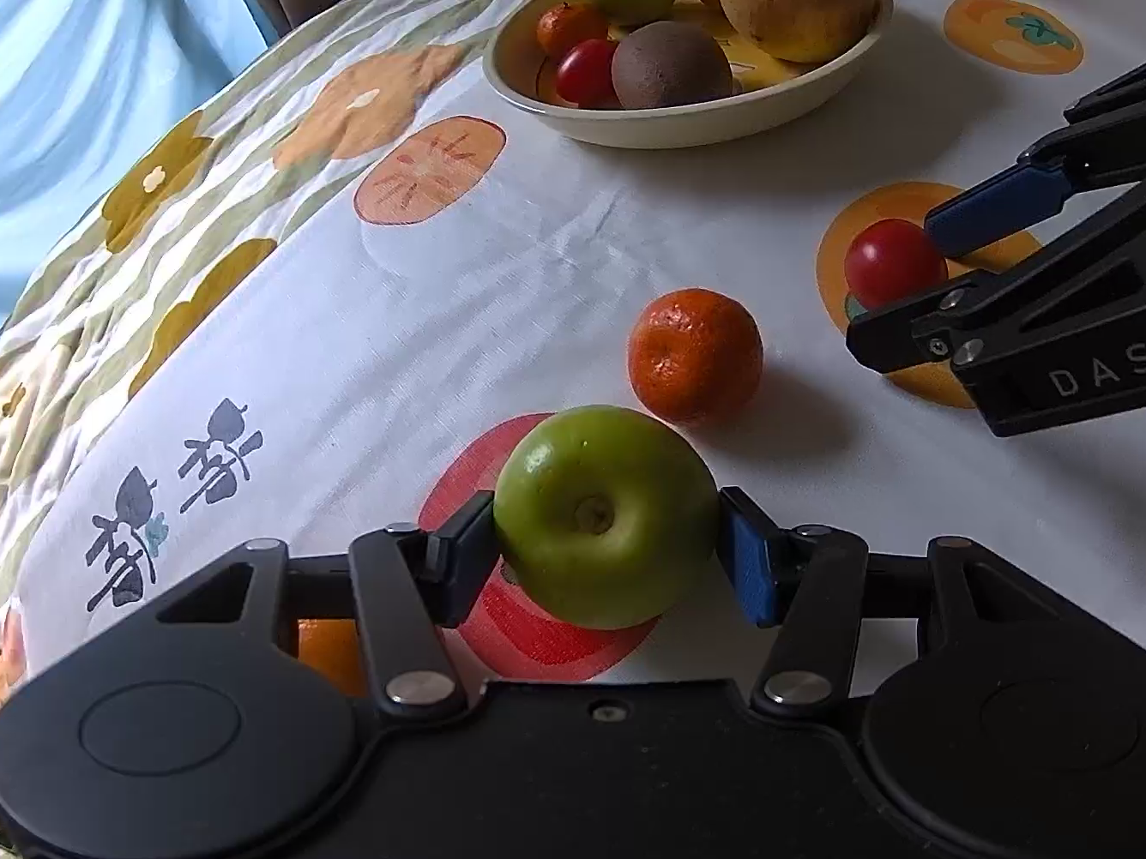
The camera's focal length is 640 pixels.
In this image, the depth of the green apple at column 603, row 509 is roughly 0.127 m.
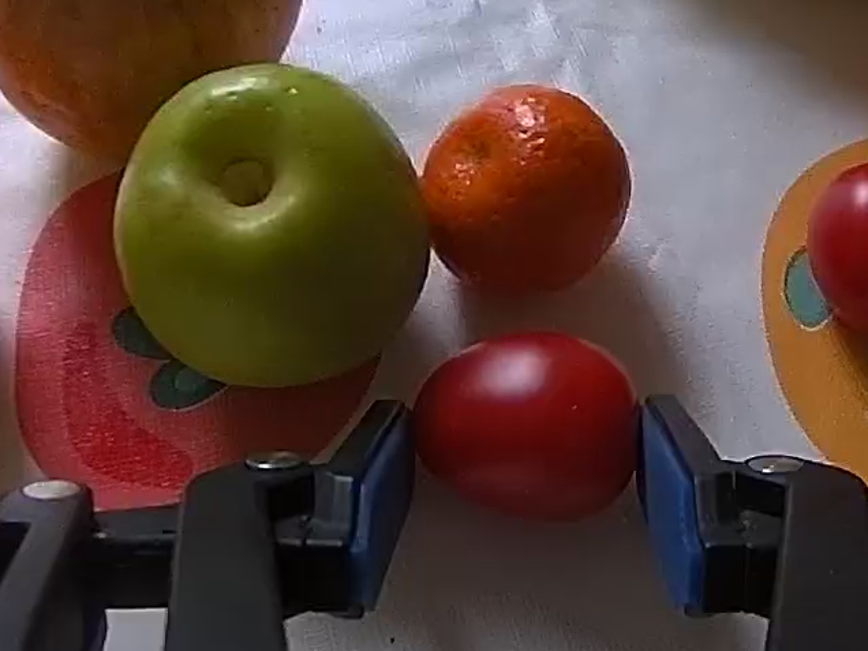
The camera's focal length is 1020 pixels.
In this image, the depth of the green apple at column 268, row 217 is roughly 0.148 m.
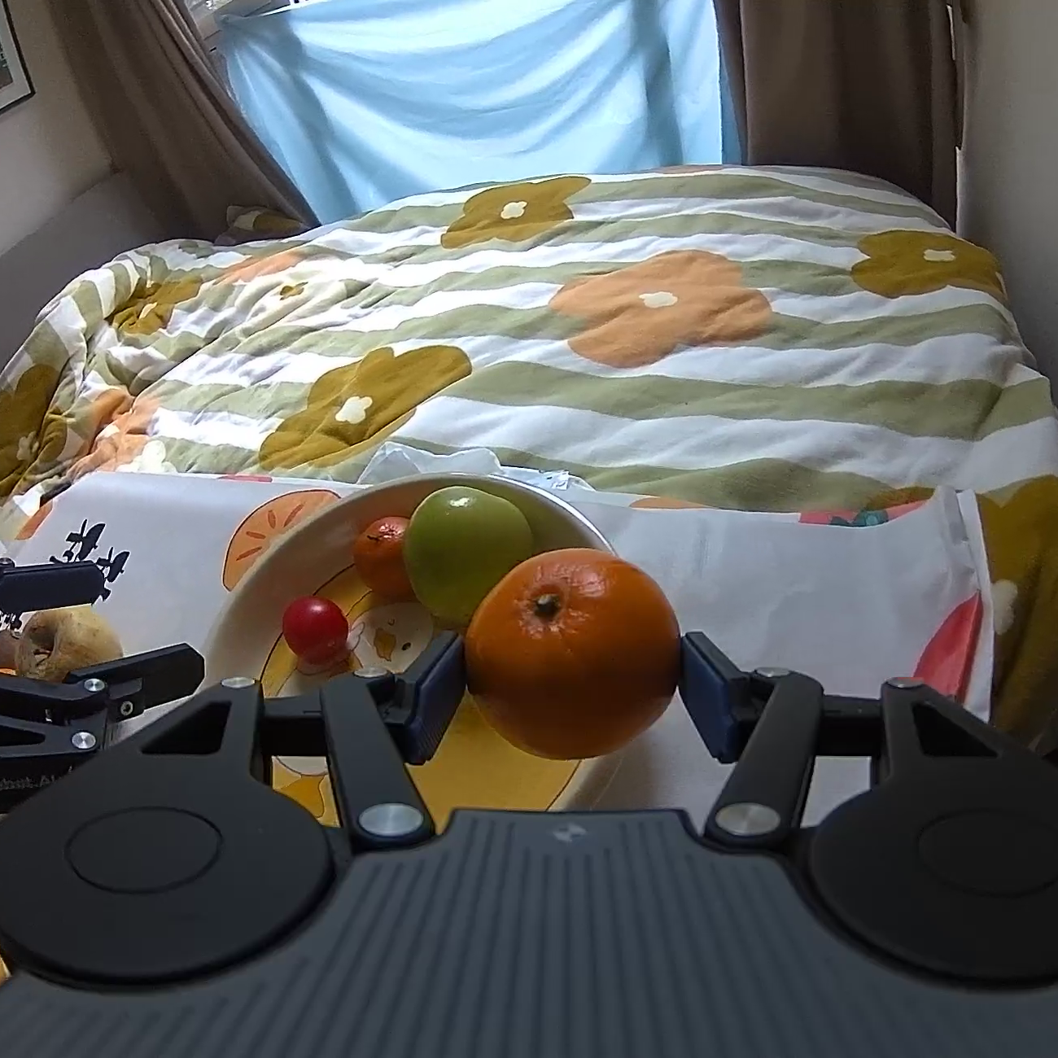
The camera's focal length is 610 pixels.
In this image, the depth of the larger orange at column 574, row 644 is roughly 0.117 m.
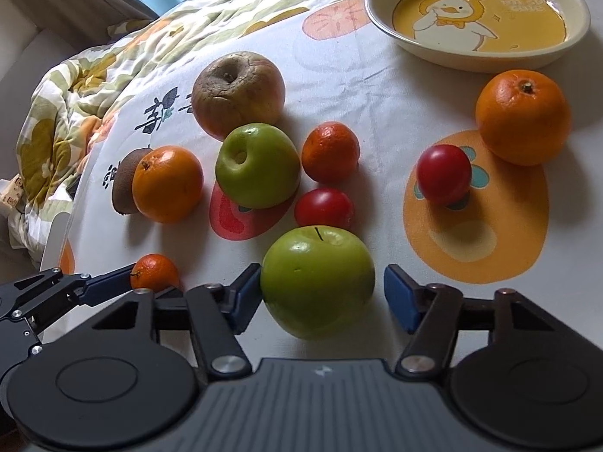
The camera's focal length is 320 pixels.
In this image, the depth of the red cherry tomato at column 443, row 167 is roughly 0.159 m.
